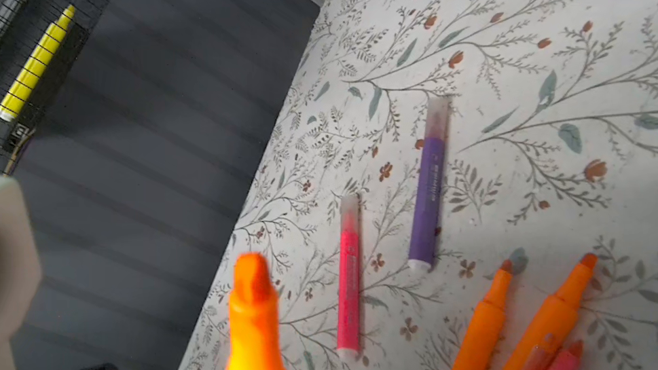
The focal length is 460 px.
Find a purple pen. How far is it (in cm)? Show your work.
Location: (436, 108)
Edge pixels: (420, 269), (437, 96)
Apparent size = sqrt((437 - 420)^2 + (269 - 96)^2) = 174 px
True size ≈ 13.4 cm
Depth = focal length * true size / apparent size = 460 * 13.4 / 174 = 35.4 cm
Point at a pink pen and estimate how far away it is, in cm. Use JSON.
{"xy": [350, 258], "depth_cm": 36.7}
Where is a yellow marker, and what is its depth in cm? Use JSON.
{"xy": [11, 105], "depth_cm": 42.9}
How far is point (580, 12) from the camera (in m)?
0.293
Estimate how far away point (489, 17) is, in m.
0.369
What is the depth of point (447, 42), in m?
0.404
